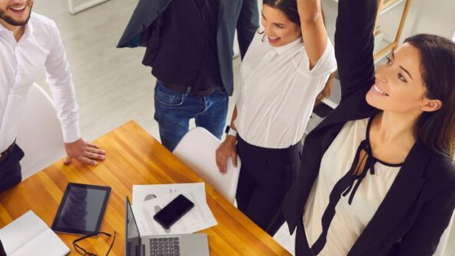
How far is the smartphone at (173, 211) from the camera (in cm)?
198.5
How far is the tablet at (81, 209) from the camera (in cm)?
199.6
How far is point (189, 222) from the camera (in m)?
2.02
